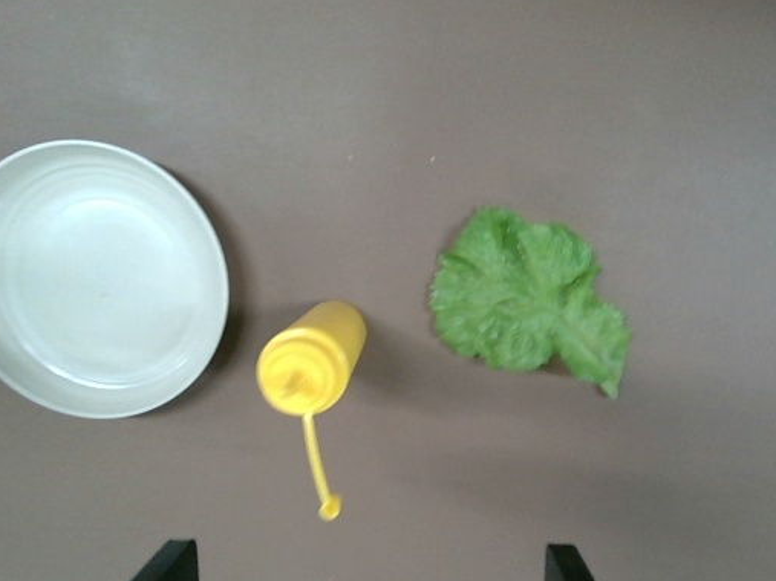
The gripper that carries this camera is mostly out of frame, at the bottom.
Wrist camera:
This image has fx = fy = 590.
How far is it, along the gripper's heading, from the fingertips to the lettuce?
272 mm
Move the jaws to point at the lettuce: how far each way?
96 mm to the right / 60 mm up
